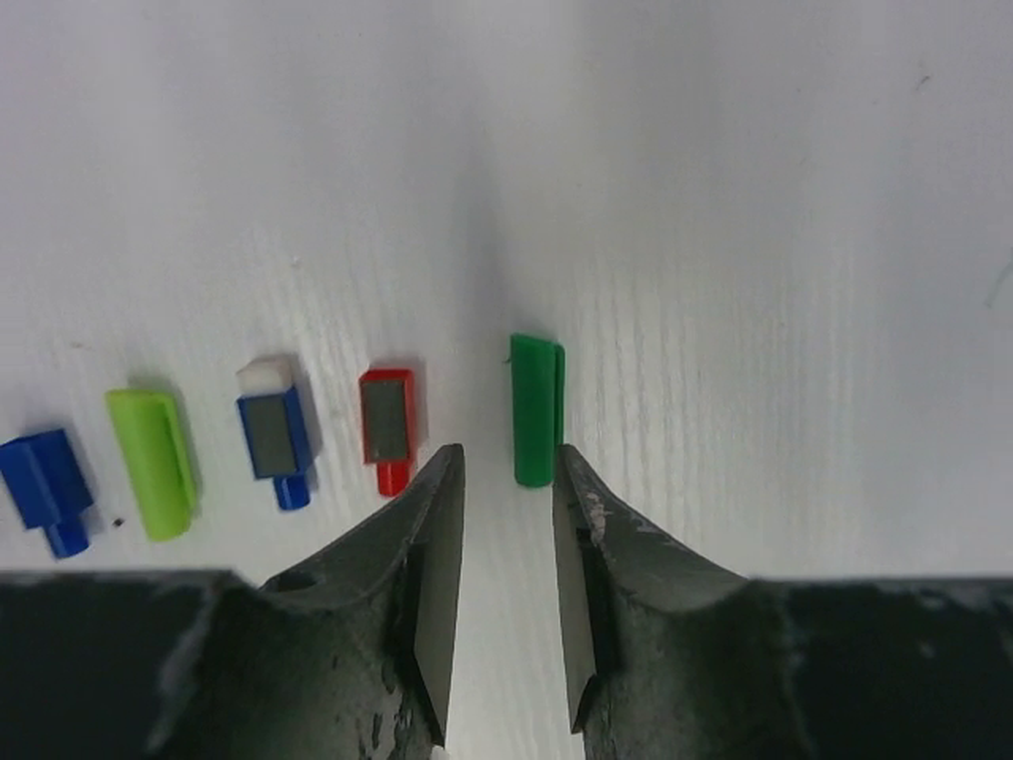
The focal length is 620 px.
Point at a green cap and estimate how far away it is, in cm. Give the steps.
Position in the image: (146, 415)
Opposite edges: (138, 390), (177, 533)
Apparent size = √((177 - 138)² + (533 - 390)²) = 148 px
Real size ≈ 4.0 cm
Distance from the camera = focal length × real size / apparent size = 620 × 4.0 / 148 = 16.8 cm
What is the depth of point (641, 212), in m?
0.159
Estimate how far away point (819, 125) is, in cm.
15.6
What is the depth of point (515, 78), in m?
0.150
